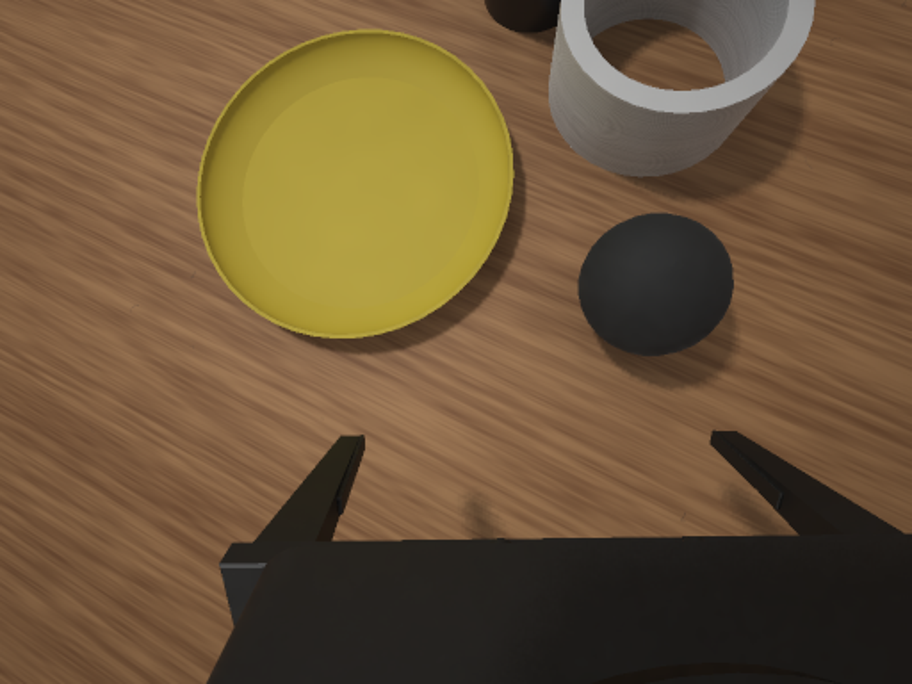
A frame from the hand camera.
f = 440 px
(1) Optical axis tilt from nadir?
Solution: Approximately 9 degrees
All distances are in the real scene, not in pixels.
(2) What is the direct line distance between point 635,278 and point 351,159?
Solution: Approximately 6 inches
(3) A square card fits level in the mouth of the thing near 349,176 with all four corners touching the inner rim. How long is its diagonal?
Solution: Approximately 6 inches
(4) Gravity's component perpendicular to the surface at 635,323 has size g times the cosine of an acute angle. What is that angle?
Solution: Approximately 52 degrees
